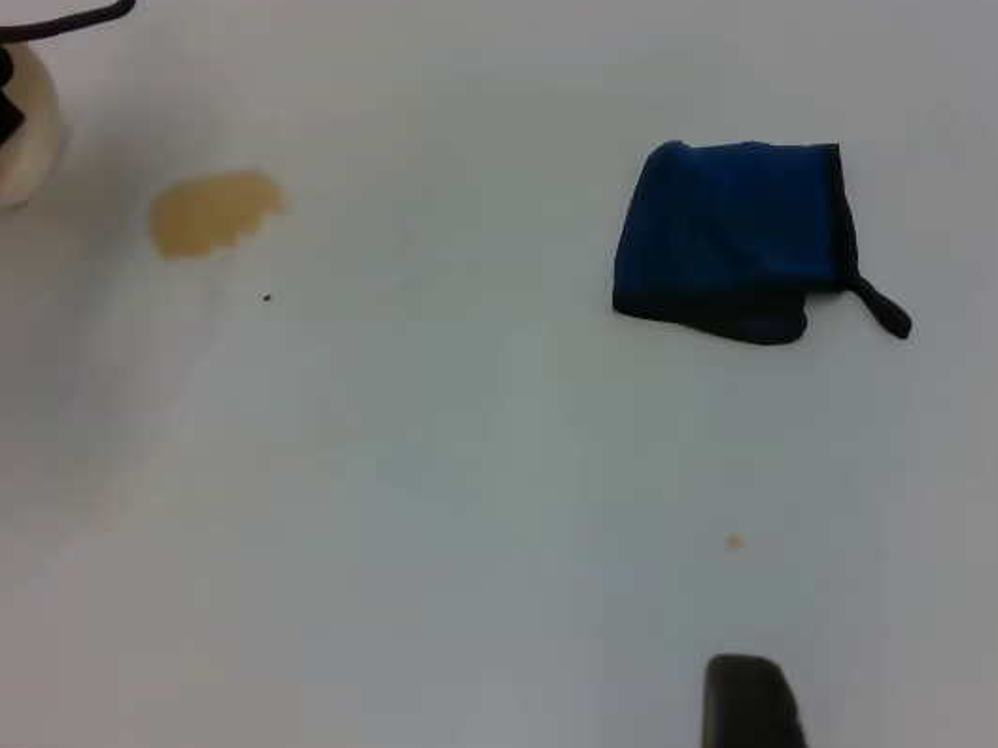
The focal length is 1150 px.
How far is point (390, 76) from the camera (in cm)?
68.3
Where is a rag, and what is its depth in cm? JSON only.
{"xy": [734, 238], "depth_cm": 59.8}
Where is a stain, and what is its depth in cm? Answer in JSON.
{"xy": [218, 210], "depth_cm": 62.4}
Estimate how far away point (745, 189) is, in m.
0.621
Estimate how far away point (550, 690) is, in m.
0.478
